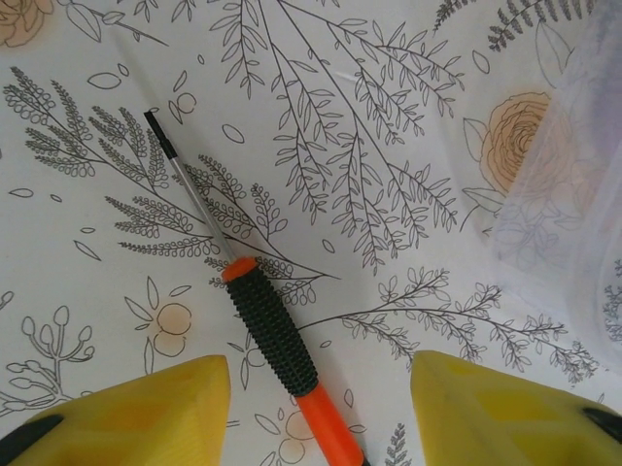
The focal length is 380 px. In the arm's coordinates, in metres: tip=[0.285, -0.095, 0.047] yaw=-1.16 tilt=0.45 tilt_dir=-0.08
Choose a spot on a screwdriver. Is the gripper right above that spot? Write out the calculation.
Screwdriver: at (264, 315)
Going straight down, the gripper lands at: (303, 339)
Error right in the picture ≈ -0.013 m
Error up in the picture ≈ 0.009 m
Picture right, in the arm's axes = (cos(yaw), sin(yaw)) = (cos(-1.16), sin(-1.16)) = (0.399, -0.917)
Picture up, in the arm's axes = (-sin(yaw), cos(yaw)) = (0.917, 0.399)
Move = error right × picture right + error up × picture up = -0.013 × (0.399, -0.917) + 0.009 × (0.917, 0.399) = (0.003, 0.016) m
Goal = tip + move = (0.285, -0.095) + (0.003, 0.016) = (0.288, -0.079) m
Length of the move = √(0.003² + 0.016²) = 0.016 m
Lined up (within 0.02 m)? 0.016 < 0.02, so yes
